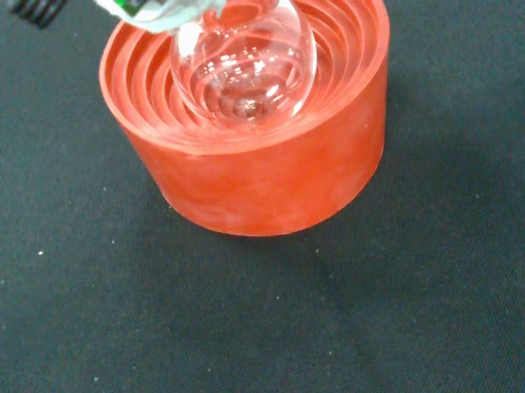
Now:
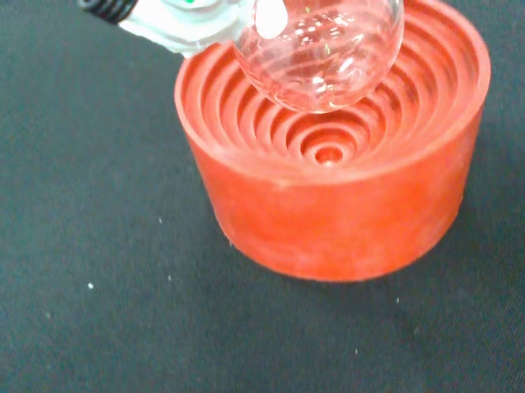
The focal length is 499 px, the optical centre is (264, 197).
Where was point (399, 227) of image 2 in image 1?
[311, 185]
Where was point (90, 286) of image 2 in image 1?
[40, 252]
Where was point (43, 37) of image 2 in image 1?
out of view
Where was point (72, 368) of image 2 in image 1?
[26, 327]
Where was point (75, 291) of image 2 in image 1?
[26, 258]
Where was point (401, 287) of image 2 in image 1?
[321, 239]
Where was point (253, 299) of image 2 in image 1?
[189, 257]
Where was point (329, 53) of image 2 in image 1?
moved
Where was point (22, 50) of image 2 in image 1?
out of view
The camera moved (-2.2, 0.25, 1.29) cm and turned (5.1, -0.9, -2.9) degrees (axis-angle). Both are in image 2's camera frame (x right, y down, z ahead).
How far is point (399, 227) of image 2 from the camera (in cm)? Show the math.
Match in image 1: (311, 185)
Lens distortion: small
With the camera's turn undone = (311, 185) rotated by (-5.1, 0.9, 2.9) degrees = (318, 232)
Parallax in x = 318 - 399 = -81 px
Pixels from centre = 318 - 264 = 54 px
Depth = (focal length · move right - pixels from centre · move ahead) / parallax = (499 · (-2.2) - 54 · 1.29) / (-81) = (-1097.8 - 69.66) / (-81) = -1167.46 / (-81) = 14.4 cm
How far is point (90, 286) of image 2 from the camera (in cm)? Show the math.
Match in image 1: (40, 252)
Lens distortion: small
With the camera's turn undone = (40, 252) rotated by (-5.1, 0.9, 2.9) degrees = (43, 286)
Parallax in x = 43 - 90 = -47 px
Pixels from centre = 43 - 264 = -221 px
Depth = (focal length · move right - pixels from centre · move ahead) / parallax = (499 · (-2.2) - (-221) · 1.29) / (-47) = (-1097.8 - (-285.09)) / (-47) = -812.71 / (-47) = 17.3 cm
